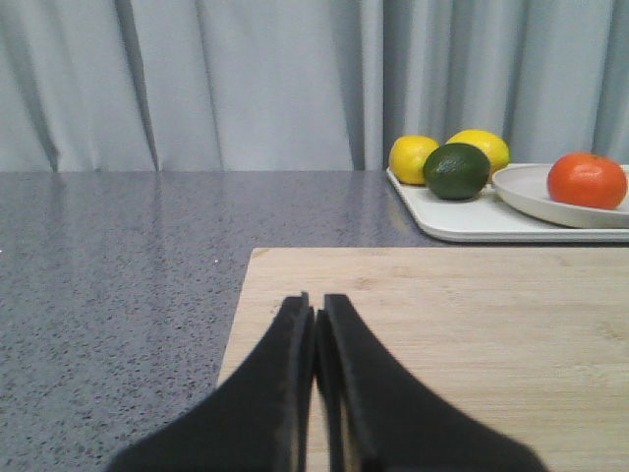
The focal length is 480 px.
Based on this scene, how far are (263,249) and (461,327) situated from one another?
0.17 metres

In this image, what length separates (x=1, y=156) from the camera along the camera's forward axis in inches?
26.61

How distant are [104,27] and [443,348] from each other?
58.0cm

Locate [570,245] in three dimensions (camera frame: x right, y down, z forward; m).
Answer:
(0.229, 0.028, 0.436)

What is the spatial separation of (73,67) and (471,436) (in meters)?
0.70

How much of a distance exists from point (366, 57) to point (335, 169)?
0.16m

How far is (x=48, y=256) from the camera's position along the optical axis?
410 mm

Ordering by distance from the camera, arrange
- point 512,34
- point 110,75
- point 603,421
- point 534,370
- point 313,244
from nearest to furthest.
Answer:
1. point 603,421
2. point 534,370
3. point 313,244
4. point 110,75
5. point 512,34

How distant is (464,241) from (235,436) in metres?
0.40

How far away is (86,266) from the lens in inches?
15.39

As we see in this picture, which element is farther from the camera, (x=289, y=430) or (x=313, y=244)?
(x=313, y=244)

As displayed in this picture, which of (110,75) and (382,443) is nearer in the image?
(382,443)

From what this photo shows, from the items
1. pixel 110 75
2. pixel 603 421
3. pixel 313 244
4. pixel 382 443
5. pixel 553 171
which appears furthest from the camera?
pixel 110 75

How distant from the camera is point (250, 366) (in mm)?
84

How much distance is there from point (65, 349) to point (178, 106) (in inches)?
17.20

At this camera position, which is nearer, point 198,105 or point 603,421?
point 603,421

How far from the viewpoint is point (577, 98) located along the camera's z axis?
0.70 metres

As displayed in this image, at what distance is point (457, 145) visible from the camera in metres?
0.54

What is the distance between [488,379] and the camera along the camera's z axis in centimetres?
23.5

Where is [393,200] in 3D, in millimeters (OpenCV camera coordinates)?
(91, -17, 563)

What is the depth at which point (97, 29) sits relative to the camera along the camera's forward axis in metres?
0.62

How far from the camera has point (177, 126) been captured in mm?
666

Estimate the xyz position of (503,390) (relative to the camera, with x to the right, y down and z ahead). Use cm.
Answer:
(8.8, 8.3, 22.7)
